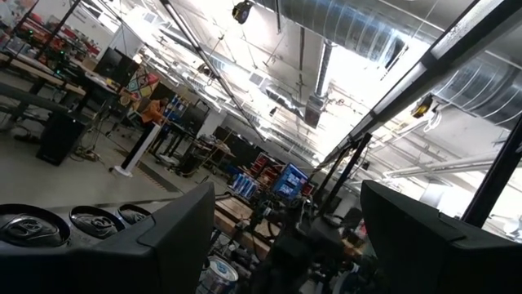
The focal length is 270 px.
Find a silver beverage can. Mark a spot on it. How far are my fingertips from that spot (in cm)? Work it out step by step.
Where the fingertips would meet: at (287, 195), depth ≈ 11.0 cm
Silver beverage can: at (95, 224), depth ≈ 24.9 cm
Forward = object depth - fingertip depth = 24.9 - 11.0 = 13.9 cm
Right of the fingertips ≈ -17.0 cm
Down from the fingertips ≈ 5.2 cm
Total distance = √(forward² + right² + down²) = √(13.9² + (-17.0)² + 5.2²) = 22.6 cm
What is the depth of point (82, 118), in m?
3.301
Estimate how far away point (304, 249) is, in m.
0.439
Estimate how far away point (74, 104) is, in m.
3.471
